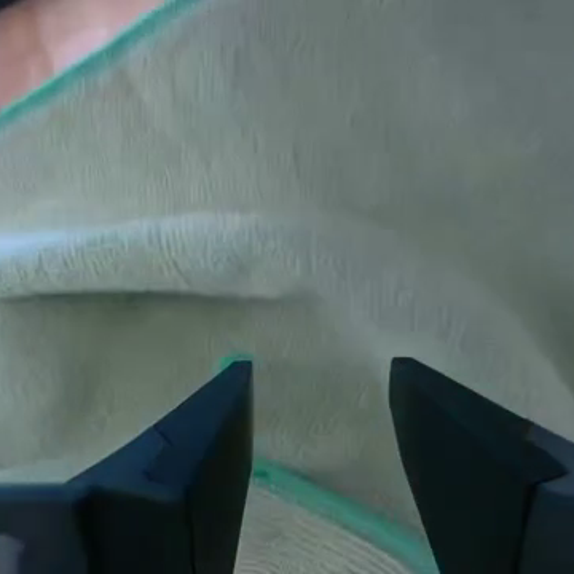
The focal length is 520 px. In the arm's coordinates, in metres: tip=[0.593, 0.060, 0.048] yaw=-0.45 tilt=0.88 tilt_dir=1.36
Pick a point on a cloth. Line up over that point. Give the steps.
Cloth: pixel (324, 185)
Where the gripper would land: (349, 427)
Gap right in the picture ≈ -0.002 m
Gap up in the picture ≈ 0.079 m
Picture right, in the arm's axes = (cos(yaw), sin(yaw)) = (cos(-0.45), sin(-0.45)) = (0.900, -0.435)
Picture up, in the arm's axes = (-sin(yaw), cos(yaw)) = (0.435, 0.900)
Move = gap right × picture right + gap up × picture up = -0.002 × (0.900, -0.435) + 0.079 × (0.435, 0.900) = (0.033, 0.072) m
Target = tip + move = (0.593, 0.060) + (0.033, 0.072) = (0.626, 0.132) m
Length of the move = √(0.033² + 0.072²) = 0.079 m
Lined up before moving (within 0.02 m)? 0.079 ≥ 0.02, so no
